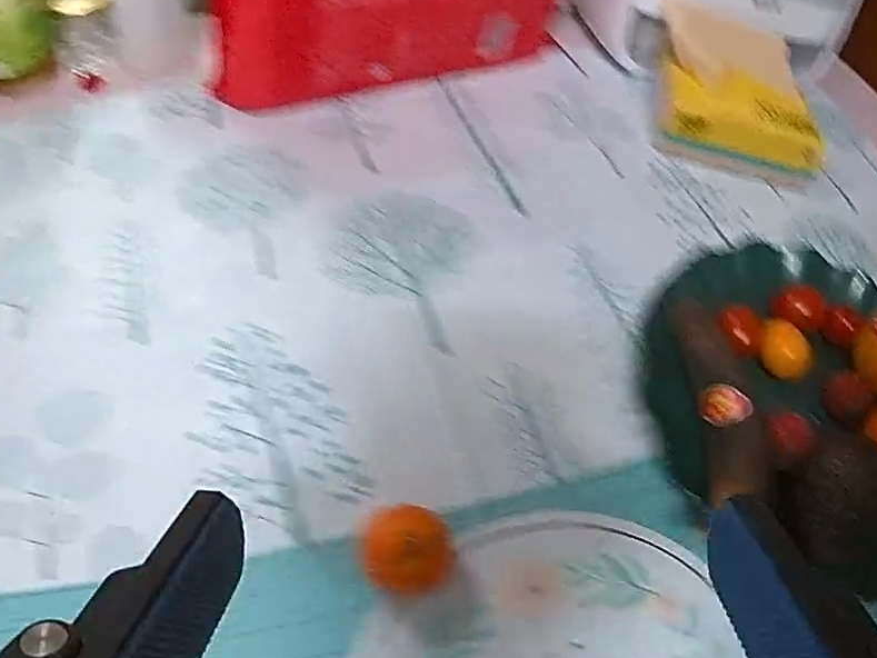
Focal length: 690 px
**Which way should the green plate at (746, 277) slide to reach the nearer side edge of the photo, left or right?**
right

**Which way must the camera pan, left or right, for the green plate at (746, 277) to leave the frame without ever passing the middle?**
left

